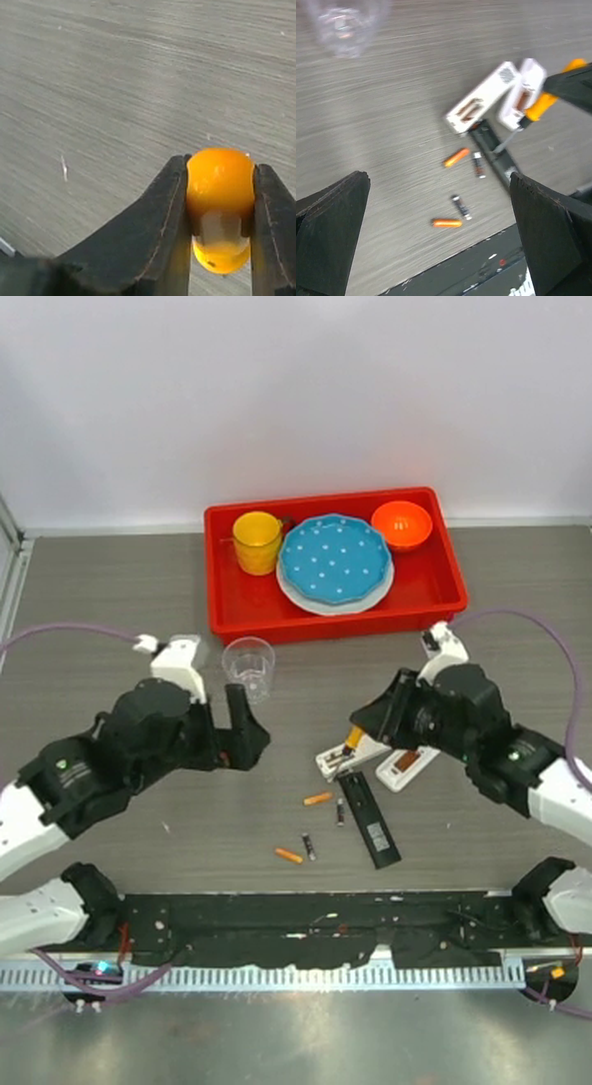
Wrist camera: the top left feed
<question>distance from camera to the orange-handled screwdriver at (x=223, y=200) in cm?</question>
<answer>Approximately 11.0 centimetres.</answer>
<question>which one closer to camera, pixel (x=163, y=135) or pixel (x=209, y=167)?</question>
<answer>Pixel (x=209, y=167) is nearer the lens.</answer>
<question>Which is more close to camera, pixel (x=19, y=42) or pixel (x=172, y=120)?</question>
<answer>Pixel (x=172, y=120) is closer.</answer>
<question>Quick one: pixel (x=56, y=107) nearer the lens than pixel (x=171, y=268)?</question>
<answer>no</answer>
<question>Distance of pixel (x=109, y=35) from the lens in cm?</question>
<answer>About 42.4 centimetres.</answer>
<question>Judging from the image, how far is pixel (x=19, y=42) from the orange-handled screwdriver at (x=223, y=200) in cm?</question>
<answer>My estimate is 45.6 centimetres.</answer>
